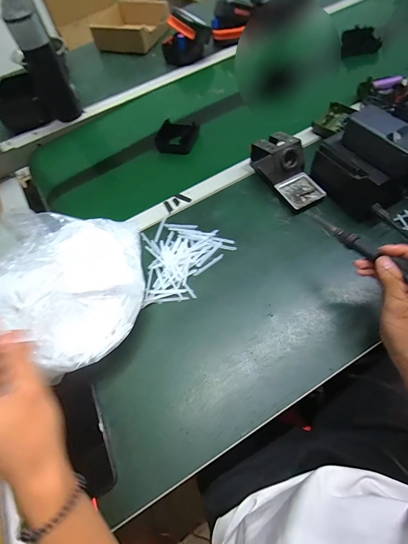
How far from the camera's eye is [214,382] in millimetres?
418

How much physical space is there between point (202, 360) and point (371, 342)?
253 mm

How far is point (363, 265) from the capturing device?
1.286 feet

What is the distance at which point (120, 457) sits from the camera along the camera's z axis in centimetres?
38.1

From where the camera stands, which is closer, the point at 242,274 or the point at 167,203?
the point at 242,274

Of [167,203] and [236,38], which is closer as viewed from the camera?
[167,203]

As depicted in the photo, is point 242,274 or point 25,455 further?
point 242,274

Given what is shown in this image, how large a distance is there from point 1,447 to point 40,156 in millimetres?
793

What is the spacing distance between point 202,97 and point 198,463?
103.5 centimetres

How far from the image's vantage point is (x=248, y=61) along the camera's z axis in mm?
1120

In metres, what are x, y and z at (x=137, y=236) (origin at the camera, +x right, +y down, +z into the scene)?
(-0.124, -0.065, 0.535)

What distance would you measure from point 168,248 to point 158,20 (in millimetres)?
893

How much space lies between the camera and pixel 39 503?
227 mm

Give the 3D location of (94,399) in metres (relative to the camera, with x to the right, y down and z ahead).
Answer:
(-0.158, 0.184, 0.415)

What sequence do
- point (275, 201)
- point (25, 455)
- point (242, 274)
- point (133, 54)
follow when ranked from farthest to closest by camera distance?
point (133, 54)
point (275, 201)
point (242, 274)
point (25, 455)

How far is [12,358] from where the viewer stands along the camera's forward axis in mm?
256

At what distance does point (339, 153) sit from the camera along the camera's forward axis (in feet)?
1.613

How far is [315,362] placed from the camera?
42.1 centimetres

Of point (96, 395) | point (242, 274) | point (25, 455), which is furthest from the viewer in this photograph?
point (242, 274)

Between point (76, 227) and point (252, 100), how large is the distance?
117.1cm

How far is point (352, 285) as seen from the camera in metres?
0.468

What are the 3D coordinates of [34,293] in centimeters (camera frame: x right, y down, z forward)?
(-20.6, 2.6, 35.0)

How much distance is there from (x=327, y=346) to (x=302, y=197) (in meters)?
0.286
